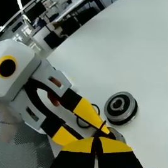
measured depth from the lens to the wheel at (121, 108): 15 cm.
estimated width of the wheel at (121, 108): 4 cm.
